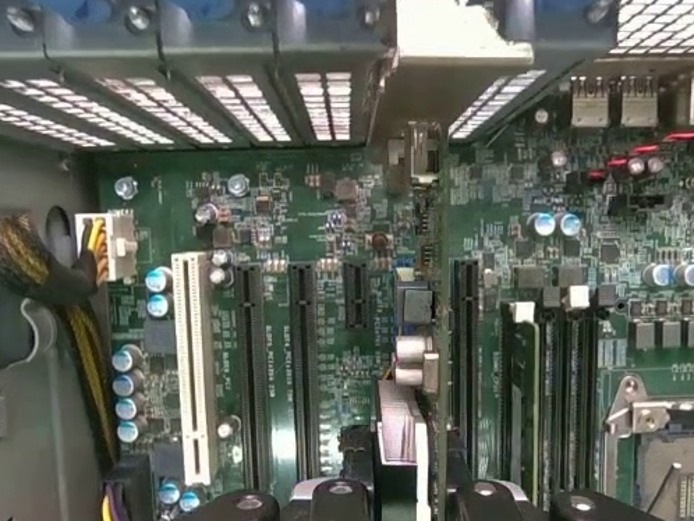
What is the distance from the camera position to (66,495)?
0.189 m

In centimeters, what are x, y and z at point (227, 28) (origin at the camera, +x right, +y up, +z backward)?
(-2.1, 4.1, -10.0)

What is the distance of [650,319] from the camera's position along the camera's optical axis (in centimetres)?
21.0

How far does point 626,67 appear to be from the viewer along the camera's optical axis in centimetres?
17.9

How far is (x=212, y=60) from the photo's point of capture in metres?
0.105

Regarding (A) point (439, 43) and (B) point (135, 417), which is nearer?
(A) point (439, 43)

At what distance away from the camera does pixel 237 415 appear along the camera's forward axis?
0.212 m

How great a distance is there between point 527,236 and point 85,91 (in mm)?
156

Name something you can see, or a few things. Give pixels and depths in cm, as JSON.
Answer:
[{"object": "motherboard", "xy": [286, 224], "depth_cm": 21.0}, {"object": "gpu", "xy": [403, 481], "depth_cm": 11.7}]

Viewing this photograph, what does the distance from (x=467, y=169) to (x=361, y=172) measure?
0.040 m

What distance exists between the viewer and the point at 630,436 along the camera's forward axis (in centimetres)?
21.3

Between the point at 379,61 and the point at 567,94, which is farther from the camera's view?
the point at 567,94

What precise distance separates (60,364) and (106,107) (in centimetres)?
9.7

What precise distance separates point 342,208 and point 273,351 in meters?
0.061

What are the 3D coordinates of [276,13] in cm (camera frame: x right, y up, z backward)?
(-1.2, 4.4, -9.9)

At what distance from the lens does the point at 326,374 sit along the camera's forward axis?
212 mm

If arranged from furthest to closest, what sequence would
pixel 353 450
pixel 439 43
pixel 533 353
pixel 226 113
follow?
pixel 533 353, pixel 226 113, pixel 353 450, pixel 439 43

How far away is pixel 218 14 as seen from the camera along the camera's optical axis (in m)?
0.097
